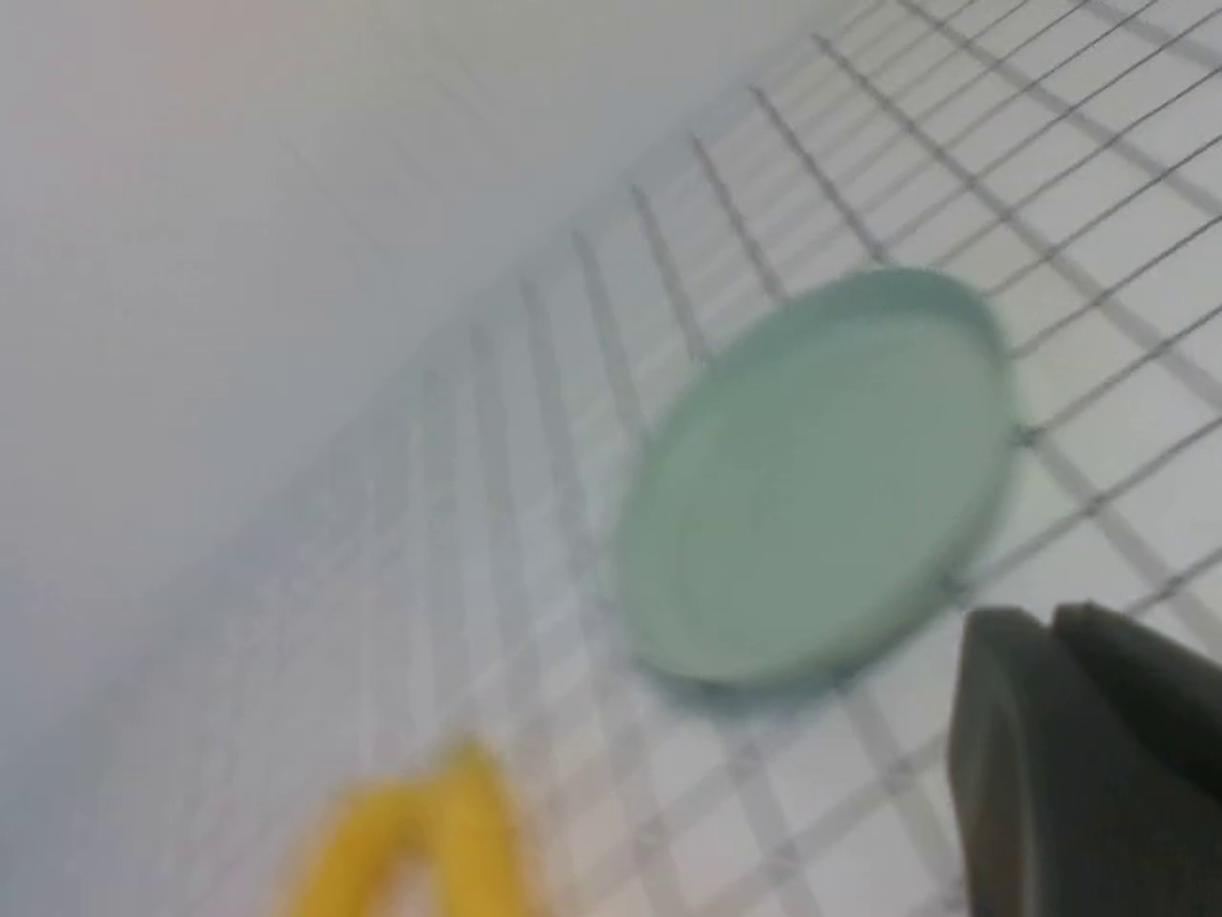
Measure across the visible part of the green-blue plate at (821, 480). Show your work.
Actual size: about 17.3 cm
Edges: (629, 633), (1005, 347)
Size in pixels = sqrt((1005 - 629)^2 + (633 - 347)^2) = 472 px
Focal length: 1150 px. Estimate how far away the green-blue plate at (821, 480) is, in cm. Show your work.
Depth = focal length * actual size / size in pixels = 1150 * 17.3 / 472 = 42.2 cm
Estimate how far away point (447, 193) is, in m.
0.739
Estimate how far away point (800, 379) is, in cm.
49.1
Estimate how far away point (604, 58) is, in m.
0.699
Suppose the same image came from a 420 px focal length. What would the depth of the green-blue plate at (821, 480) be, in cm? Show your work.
Depth = focal length * actual size / size in pixels = 420 * 17.3 / 472 = 15.4 cm
